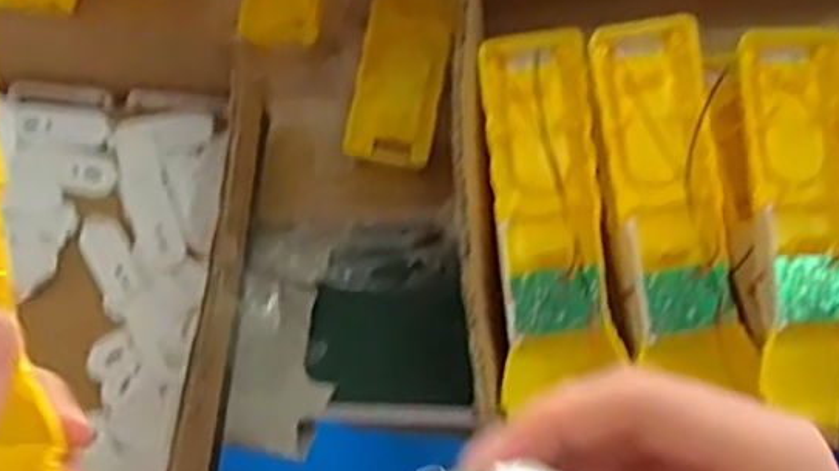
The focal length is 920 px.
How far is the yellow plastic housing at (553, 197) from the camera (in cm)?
37.4
